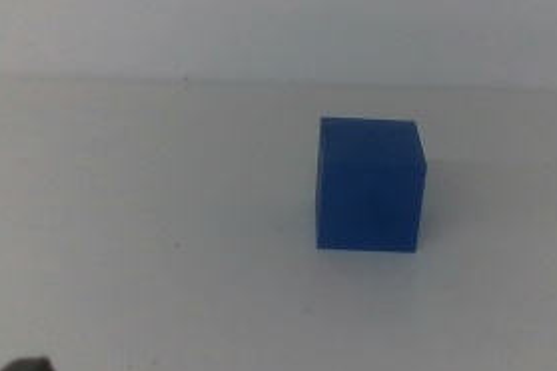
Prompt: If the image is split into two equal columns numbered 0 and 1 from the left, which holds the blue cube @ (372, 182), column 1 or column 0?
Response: column 1

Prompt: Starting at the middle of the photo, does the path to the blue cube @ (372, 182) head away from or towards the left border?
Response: away from

